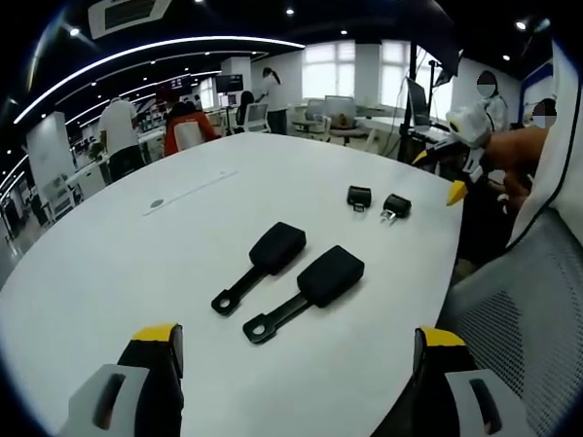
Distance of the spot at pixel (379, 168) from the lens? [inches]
Depth: 21.3 in.
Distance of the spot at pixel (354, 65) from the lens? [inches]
Depth: 125.3 in.
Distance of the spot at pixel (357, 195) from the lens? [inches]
Depth: 15.0 in.
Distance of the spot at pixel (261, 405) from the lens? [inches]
Depth: 4.6 in.
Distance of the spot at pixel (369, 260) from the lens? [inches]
Depth: 10.3 in.
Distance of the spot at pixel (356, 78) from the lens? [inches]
Depth: 130.1 in.
